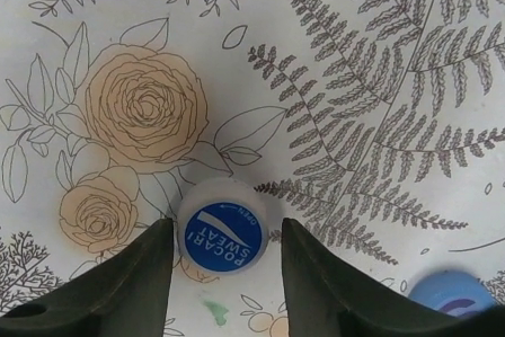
(1) In the real world, how wide is the blue label @ 223,233? No need to be exact.
Solution: 1 in
(2) How far back from the lens is the blue cap @ 449,292?
(A) 4 in (B) 6 in (C) 3 in (D) 9 in
Solution: B
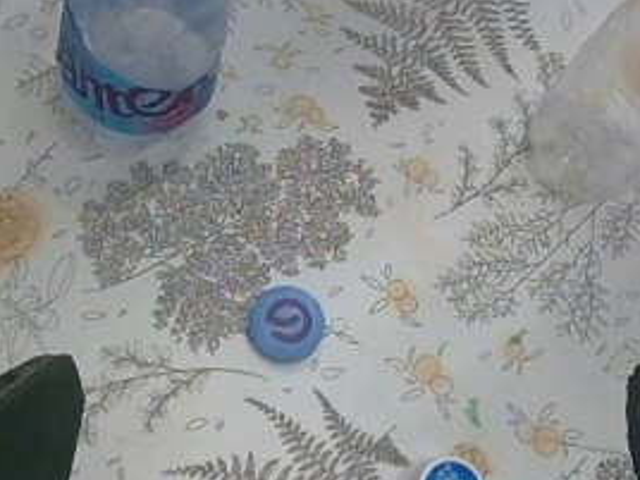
(3) How far back from the lens is the blue label @ 115,103?
(A) 64 in (B) 139 in (C) 30 in (D) 14 in
Solution: D
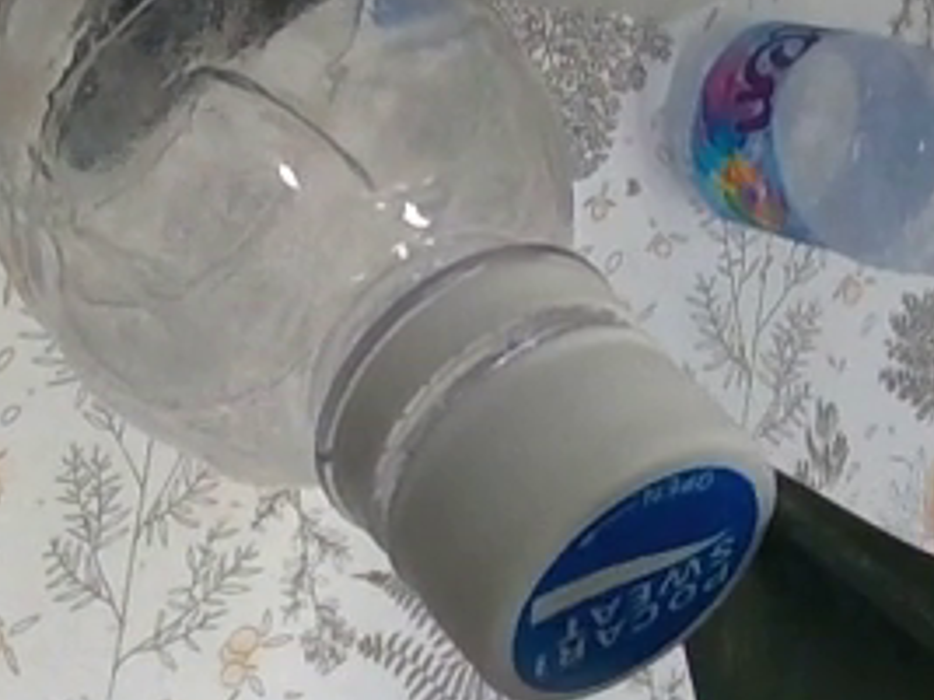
(4) How far back from the lens is the blue label @ 666,554?
(A) 2 in (B) 8 in (C) 4 in
Solution: C
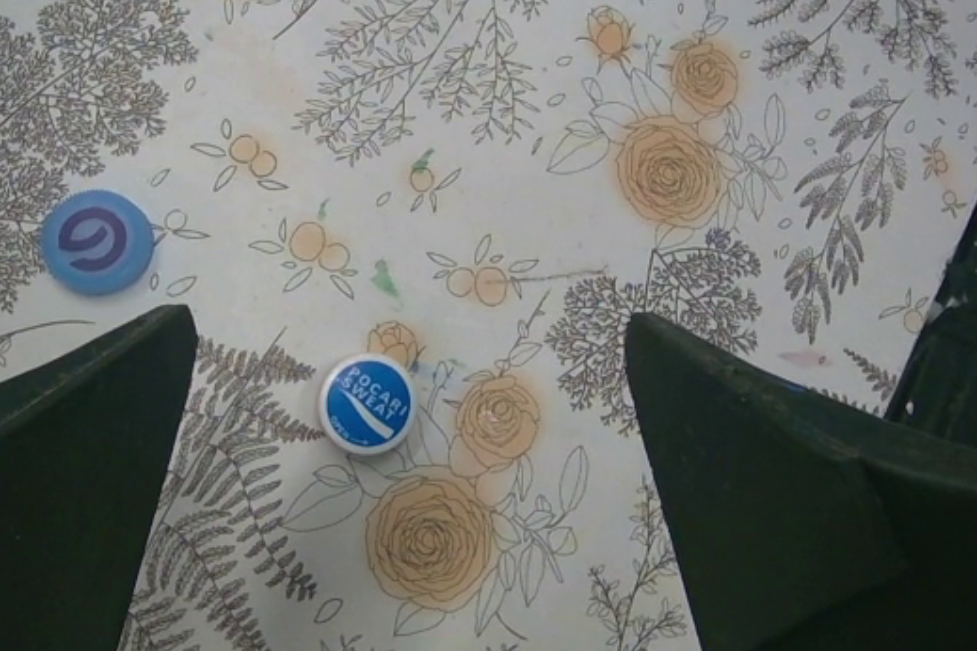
(5) How far back from the lens is the blue cap @ 96,239?
(A) 9 in (B) 5 in
Solution: A
